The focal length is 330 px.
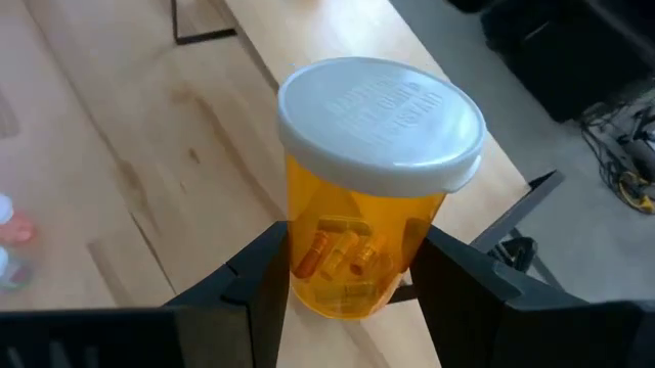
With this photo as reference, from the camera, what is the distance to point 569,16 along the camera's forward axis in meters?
1.995

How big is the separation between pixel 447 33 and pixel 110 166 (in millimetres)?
2418

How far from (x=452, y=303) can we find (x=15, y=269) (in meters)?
0.345

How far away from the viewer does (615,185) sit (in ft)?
7.298

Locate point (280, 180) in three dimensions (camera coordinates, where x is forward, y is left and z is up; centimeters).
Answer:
(40.2, 5.4, 0.1)

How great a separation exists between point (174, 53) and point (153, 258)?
0.847ft

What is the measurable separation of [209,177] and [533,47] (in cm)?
253.3

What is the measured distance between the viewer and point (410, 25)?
7.044 feet

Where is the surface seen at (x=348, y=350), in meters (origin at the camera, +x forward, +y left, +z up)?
(0.349, -0.024, -0.178)

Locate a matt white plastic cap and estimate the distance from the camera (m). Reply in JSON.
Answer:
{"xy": [381, 122], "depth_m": 0.066}

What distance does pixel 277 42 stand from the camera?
29.4 cm

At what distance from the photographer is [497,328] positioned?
60 millimetres

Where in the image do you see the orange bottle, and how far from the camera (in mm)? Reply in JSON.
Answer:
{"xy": [352, 245], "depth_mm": 76}

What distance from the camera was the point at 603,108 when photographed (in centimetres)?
221.7

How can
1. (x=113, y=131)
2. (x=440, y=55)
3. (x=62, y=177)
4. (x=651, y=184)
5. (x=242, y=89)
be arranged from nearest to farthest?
(x=62, y=177) → (x=113, y=131) → (x=242, y=89) → (x=440, y=55) → (x=651, y=184)

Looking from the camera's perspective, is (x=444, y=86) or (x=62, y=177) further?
(x=62, y=177)

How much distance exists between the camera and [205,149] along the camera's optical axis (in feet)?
1.252

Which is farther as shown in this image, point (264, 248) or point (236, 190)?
point (236, 190)

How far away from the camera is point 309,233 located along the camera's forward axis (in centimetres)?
7.9
